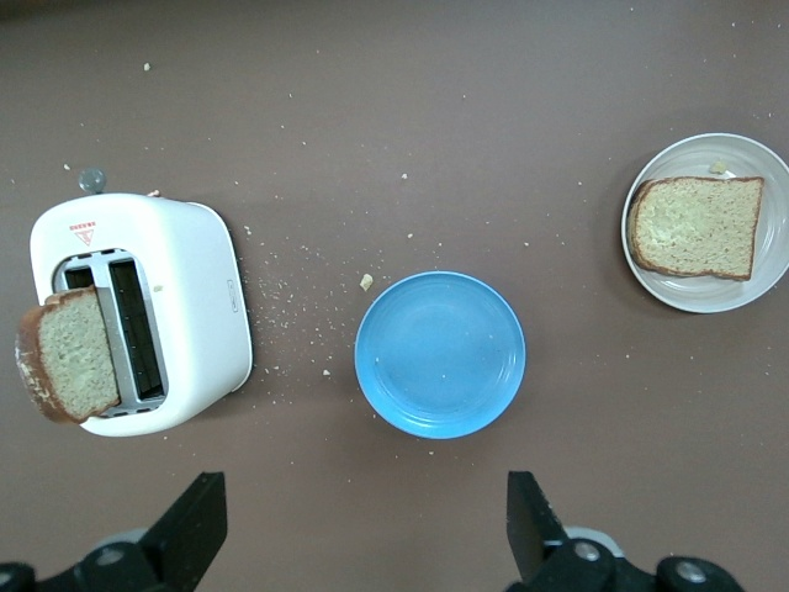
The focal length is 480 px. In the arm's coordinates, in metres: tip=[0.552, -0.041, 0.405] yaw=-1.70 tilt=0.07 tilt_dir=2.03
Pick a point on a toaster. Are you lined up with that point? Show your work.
Toaster: pixel (185, 284)
Going straight down, the gripper lands at: (410, 310)
Error right in the image ≈ -0.201 m
Error up in the image ≈ 0.048 m
Image right, in the arm's axes = (cos(yaw), sin(yaw)) = (cos(-1.70), sin(-1.70)) = (-0.129, -0.992)
Image up, in the arm's axes = (-sin(yaw), cos(yaw)) = (0.992, -0.129)
Move = error right × image right + error up × image up = -0.201 × (-0.129, -0.992) + 0.048 × (0.992, -0.129) = (0.074, 0.193) m
Target = tip + move = (0.552, -0.041) + (0.074, 0.193) = (0.626, 0.152) m
Distance to move = √(0.074² + 0.193²) = 0.207 m
Lined up (within 0.02 m)? 0.207 ≥ 0.02, so no
